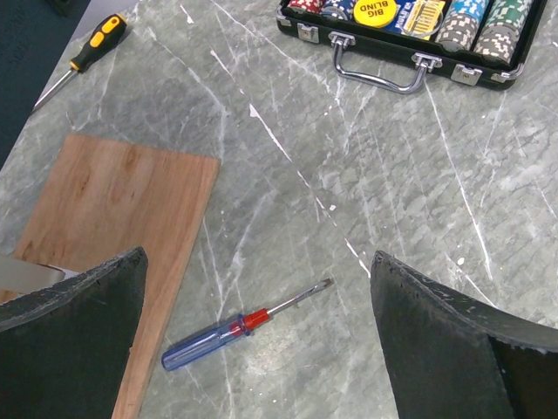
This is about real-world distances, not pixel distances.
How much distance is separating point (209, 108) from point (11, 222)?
301 mm

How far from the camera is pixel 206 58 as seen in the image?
0.522 meters

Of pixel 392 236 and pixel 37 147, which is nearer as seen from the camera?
pixel 392 236

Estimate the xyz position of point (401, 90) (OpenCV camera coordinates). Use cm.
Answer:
(14.6, -14.2, 45.1)

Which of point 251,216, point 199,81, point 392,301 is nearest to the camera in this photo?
point 392,301

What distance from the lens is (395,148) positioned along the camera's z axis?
43.5cm

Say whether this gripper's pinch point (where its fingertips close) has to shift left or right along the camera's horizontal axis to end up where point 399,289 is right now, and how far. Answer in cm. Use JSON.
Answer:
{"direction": "right", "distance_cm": 4.4}

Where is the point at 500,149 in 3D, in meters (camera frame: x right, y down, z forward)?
(0.244, -0.066, 0.415)

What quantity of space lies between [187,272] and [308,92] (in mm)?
267

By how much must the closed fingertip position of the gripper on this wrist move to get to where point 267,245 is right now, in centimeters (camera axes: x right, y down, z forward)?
(-0.5, 2.2, 27.3)

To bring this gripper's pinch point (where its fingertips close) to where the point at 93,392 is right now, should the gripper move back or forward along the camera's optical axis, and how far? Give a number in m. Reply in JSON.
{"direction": "back", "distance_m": 0.045}

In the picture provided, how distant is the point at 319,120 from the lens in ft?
1.517

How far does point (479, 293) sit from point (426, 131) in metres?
0.187

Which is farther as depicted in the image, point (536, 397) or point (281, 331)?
point (281, 331)

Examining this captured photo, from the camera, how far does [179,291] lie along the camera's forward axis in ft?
1.380

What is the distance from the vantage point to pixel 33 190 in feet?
1.629

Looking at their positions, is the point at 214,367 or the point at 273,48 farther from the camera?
the point at 273,48

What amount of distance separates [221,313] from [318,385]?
0.407 ft

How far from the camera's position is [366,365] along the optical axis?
0.367 m

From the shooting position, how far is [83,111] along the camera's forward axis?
52.7 cm

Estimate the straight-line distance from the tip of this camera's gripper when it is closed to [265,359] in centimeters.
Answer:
27.1

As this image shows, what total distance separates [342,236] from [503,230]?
164mm

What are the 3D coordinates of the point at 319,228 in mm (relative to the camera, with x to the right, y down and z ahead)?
(45, 21, 419)

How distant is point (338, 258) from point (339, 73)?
0.235 m

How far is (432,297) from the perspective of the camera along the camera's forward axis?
0.096 meters

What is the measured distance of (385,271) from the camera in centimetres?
12.9

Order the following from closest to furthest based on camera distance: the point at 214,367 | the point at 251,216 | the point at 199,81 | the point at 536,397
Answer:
1. the point at 536,397
2. the point at 214,367
3. the point at 251,216
4. the point at 199,81
